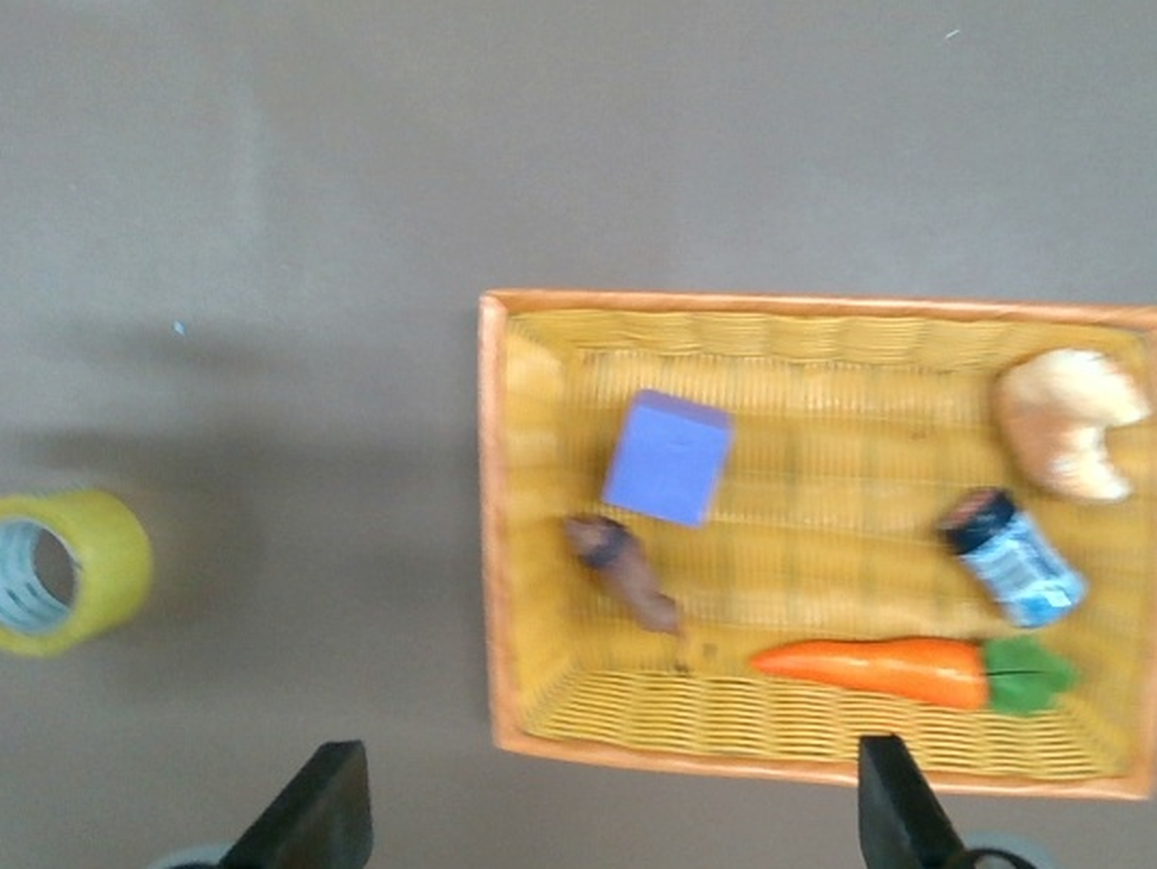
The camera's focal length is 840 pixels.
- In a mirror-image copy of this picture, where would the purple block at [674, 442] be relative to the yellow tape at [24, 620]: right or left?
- left
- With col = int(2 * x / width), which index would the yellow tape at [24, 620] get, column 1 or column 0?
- column 0
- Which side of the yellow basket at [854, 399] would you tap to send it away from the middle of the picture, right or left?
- left
